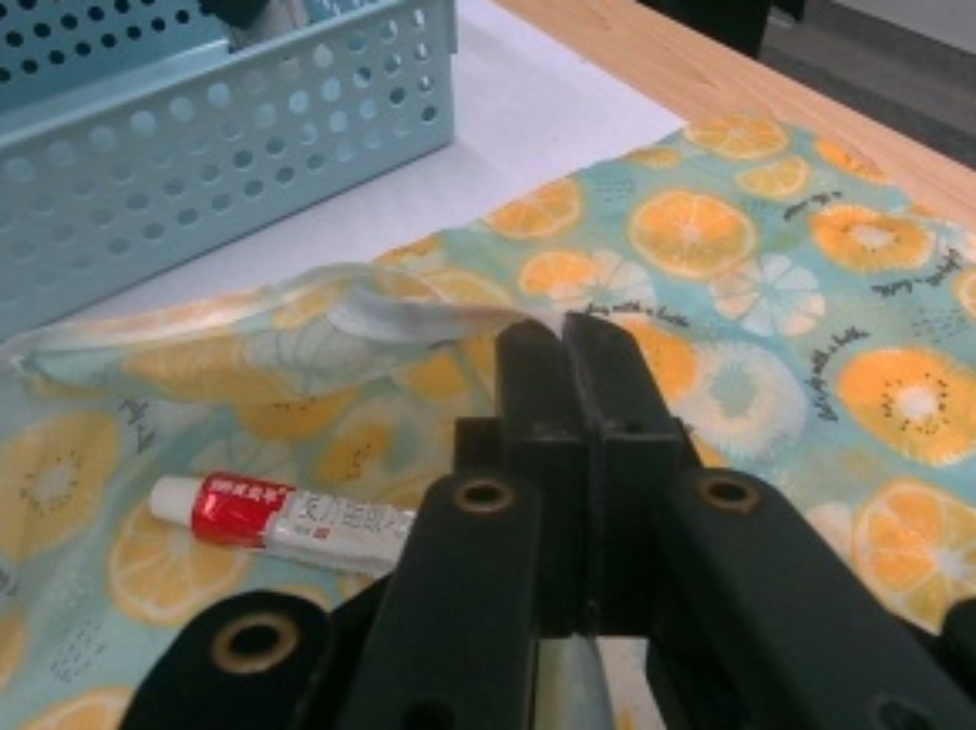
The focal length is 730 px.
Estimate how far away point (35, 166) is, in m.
0.254
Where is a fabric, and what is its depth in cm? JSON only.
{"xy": [974, 428], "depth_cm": 23.3}
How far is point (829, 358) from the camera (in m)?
0.256
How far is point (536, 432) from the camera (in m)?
0.082
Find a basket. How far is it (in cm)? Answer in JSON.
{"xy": [42, 142], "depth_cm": 25.0}
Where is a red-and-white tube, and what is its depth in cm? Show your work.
Location: (244, 513)
Endpoints: (272, 552), (286, 486)
Apparent size = √((286 − 272)² + (552 − 486)²) = 67 px
True size ≈ 1.9 cm
Distance from the camera = focal length × true size / apparent size = 730 × 1.9 / 67 = 20.7 cm
